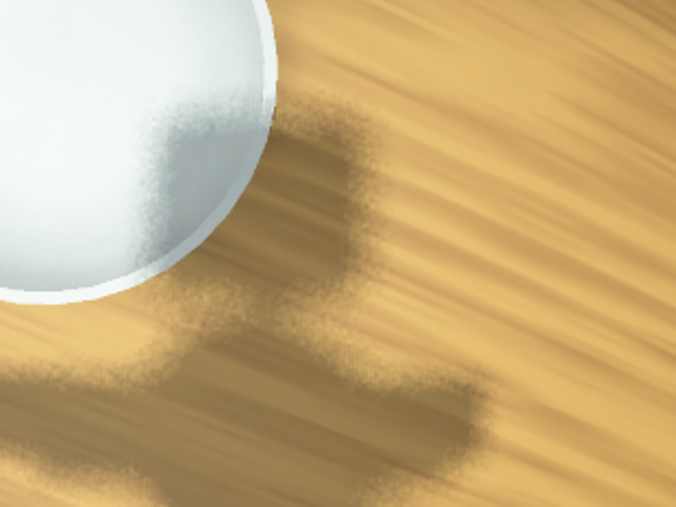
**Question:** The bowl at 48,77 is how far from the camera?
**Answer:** 23.3 centimetres.

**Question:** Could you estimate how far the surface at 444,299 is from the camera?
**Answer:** 26.0 centimetres.

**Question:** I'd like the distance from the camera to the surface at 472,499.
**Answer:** 26.8 centimetres.

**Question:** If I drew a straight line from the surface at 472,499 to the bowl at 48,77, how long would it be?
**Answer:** 16.5 centimetres.

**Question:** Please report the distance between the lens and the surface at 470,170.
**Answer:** 25.8 centimetres.

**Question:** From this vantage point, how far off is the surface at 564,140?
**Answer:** 26.2 centimetres.

